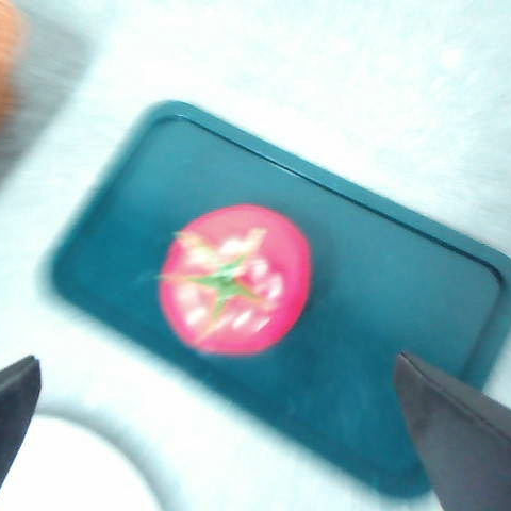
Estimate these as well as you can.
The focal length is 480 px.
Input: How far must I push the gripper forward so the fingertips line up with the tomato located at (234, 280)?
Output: 4.3in.
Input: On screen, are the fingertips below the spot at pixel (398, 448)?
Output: No.
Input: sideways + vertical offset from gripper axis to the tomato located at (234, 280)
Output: 0.3in to the right, 1.0in down.
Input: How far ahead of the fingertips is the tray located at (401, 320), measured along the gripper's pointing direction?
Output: 5.8in.
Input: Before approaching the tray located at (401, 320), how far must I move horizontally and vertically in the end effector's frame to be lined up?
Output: 4.3in to the right, 2.7in down.
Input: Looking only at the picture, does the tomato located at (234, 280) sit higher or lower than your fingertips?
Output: Higher.
